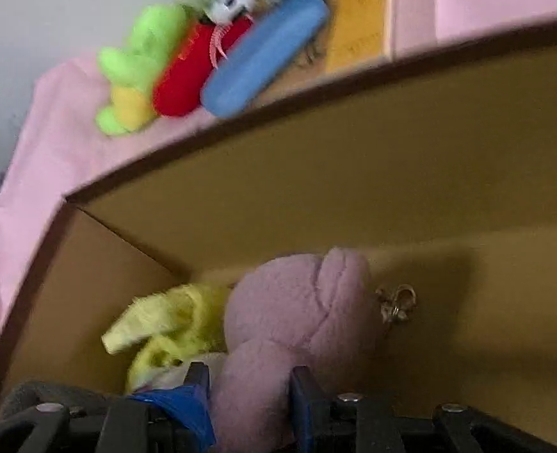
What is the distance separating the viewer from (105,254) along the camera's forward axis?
303 millimetres

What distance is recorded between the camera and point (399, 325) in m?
0.22

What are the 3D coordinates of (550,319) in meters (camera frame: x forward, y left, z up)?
(0.177, -0.116, -0.037)

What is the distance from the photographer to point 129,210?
284 mm

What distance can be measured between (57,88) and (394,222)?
646 millimetres

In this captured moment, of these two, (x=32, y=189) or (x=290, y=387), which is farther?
(x=32, y=189)

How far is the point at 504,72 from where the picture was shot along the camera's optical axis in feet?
0.47

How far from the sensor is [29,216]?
612mm

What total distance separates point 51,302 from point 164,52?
397mm

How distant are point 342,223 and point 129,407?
17.7cm

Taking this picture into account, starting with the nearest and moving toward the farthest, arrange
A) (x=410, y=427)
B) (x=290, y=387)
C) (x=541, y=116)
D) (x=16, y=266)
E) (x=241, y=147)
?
1. (x=410, y=427)
2. (x=290, y=387)
3. (x=541, y=116)
4. (x=241, y=147)
5. (x=16, y=266)

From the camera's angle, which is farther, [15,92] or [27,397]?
[15,92]

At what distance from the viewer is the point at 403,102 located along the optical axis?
17.1 cm

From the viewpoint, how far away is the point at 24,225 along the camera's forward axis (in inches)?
24.03

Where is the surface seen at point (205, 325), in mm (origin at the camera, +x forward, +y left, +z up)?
(247, 38, -52)

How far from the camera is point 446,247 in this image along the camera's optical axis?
230 mm

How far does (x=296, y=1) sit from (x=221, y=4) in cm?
10.5
